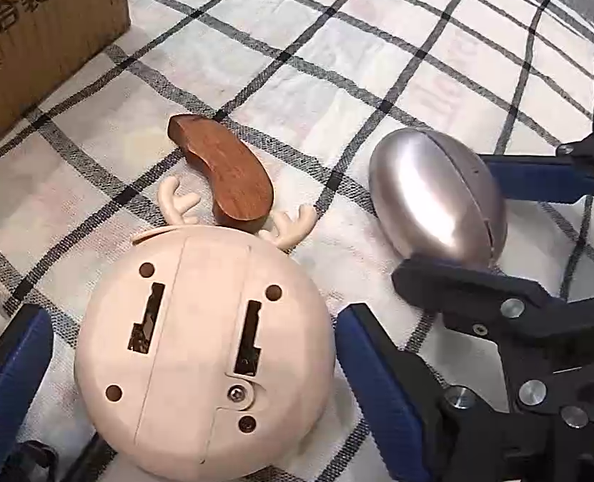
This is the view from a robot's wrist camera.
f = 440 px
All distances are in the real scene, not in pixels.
The spot at x=448, y=298 and the spot at x=225, y=430 sit about 7.6 cm from each other.
In camera coordinates, the spot at x=239, y=162 has a depth of 15.6 cm.
With the spot at x=225, y=430 set to zero depth, the spot at x=448, y=298 sits at 3.3 cm.
Looking at the spot at x=239, y=312 and the spot at x=494, y=388, the one further back is the spot at x=494, y=388.
Looking through the camera, the spot at x=362, y=321 is about 11.0 cm away.
From the viewpoint of this photo, the spot at x=278, y=169 is 17.0 cm away.
The distance separating the spot at x=239, y=162 and the spot at x=239, y=312 is roughly 6.7 cm.
